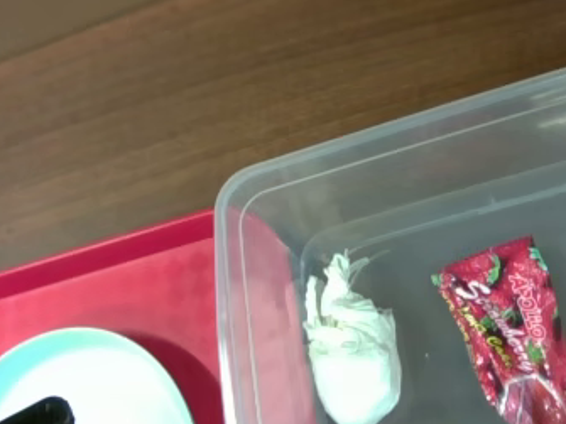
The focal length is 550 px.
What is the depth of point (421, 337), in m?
0.296
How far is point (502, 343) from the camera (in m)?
0.271
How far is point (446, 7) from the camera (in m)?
0.377
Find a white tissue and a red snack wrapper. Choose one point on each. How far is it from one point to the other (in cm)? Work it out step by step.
White tissue: at (348, 326), depth: about 27.5 cm
Red snack wrapper: at (495, 286), depth: about 28.1 cm
Difference across the image: about 7.8 cm
Depth difference = 28.1 - 27.5 = 0.6 cm
Total distance = sqrt(difference across the image^2 + depth difference^2) = sqrt(7.8^2 + 0.6^2) = 7.8 cm
